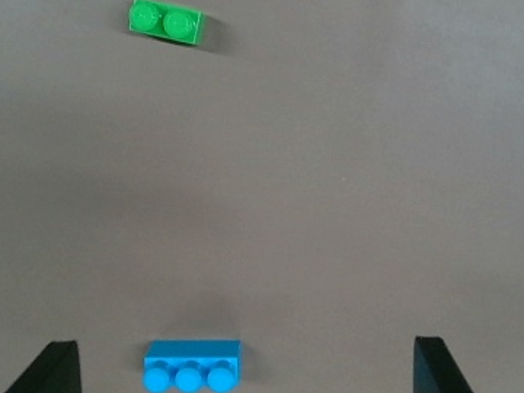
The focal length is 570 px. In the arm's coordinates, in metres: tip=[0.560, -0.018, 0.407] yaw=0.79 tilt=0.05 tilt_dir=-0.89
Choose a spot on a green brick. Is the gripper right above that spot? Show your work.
Green brick: pixel (156, 19)
Spot straight below the gripper: (278, 139)
Error right in the picture ≈ -0.108 m
Error up in the picture ≈ 0.119 m
Picture right, in the arm's axes = (cos(yaw), sin(yaw)) = (cos(0.79), sin(0.79)) = (0.704, 0.710)
Picture up, in the arm's axes = (-sin(yaw), cos(yaw)) = (-0.710, 0.704)
Move = error right * picture right + error up * picture up = -0.108 * (0.704, 0.710) + 0.119 * (-0.710, 0.704) = (-0.161, 0.007) m
Target = tip + move = (0.560, -0.018) + (-0.161, 0.007) = (0.399, -0.011) m
Length of the move = sqrt((-0.161)^2 + 0.007^2) = 0.161 m
Lined up (within 0.02 m)? 0.161 >= 0.02, so no
